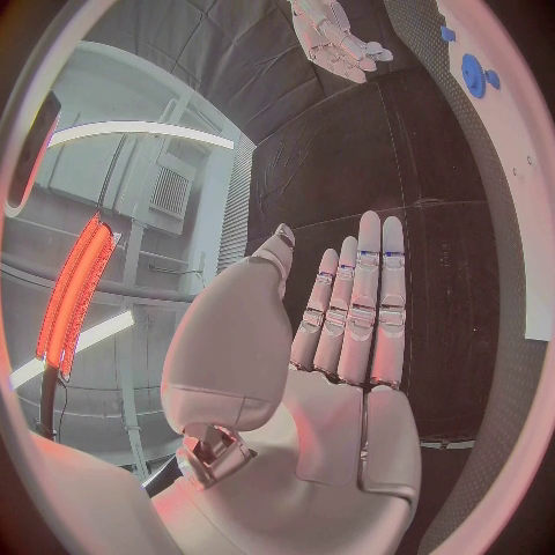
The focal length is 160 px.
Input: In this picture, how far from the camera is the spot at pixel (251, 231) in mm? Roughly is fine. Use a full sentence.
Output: From the viewpoint of this photo, the spot at pixel (251, 231) is 1145 mm away.
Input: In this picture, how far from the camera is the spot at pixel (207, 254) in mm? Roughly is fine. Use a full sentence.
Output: From the viewpoint of this photo, the spot at pixel (207, 254) is 1628 mm away.
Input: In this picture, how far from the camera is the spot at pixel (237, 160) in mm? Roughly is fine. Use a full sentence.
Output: From the viewpoint of this photo, the spot at pixel (237, 160) is 1442 mm away.
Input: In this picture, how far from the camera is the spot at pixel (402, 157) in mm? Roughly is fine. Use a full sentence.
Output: From the viewpoint of this photo, the spot at pixel (402, 157) is 490 mm away.
